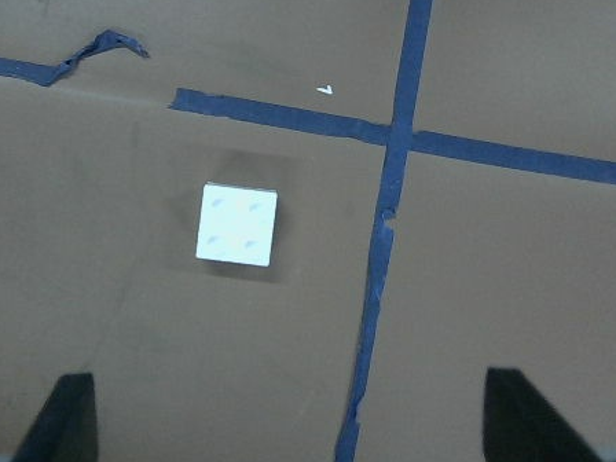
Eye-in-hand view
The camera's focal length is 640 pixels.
The physical width of the white block at pixel (238, 215) comes out to 3.2 centimetres.
